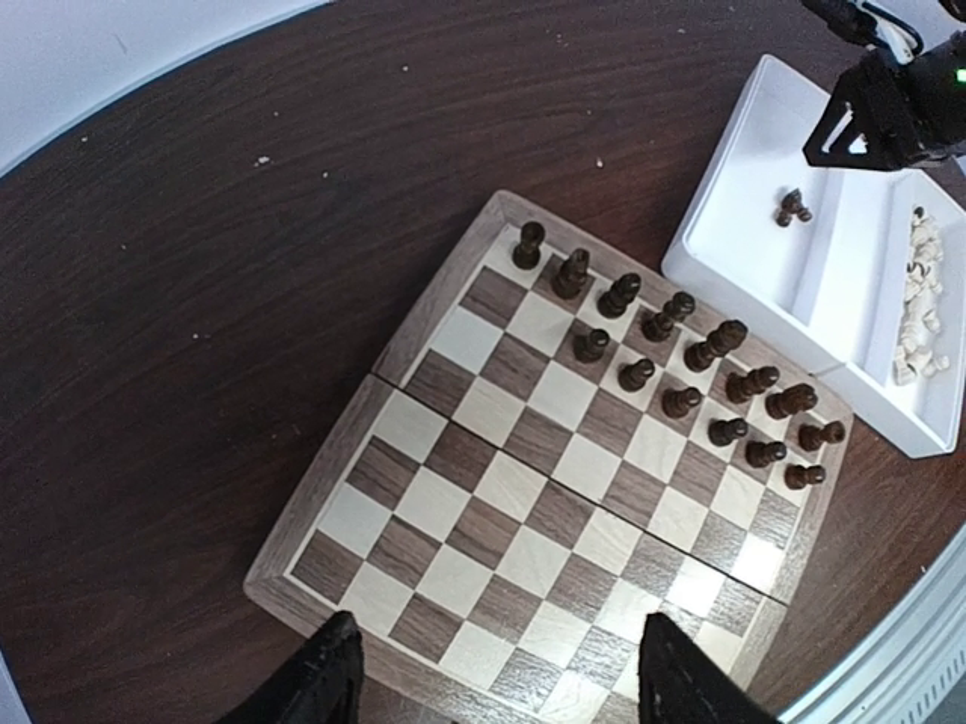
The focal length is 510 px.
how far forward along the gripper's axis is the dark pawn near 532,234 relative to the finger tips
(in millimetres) 213
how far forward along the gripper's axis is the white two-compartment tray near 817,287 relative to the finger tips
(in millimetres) 259
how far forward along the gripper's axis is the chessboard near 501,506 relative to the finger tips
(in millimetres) 147
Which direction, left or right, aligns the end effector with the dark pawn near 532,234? right
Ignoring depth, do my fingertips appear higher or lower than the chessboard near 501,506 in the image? lower
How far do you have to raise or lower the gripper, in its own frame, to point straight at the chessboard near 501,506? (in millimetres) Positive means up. -82
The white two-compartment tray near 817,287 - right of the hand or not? yes
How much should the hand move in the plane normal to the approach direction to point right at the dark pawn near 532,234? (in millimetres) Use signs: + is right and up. (15, 47)
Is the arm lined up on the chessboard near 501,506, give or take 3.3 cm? no
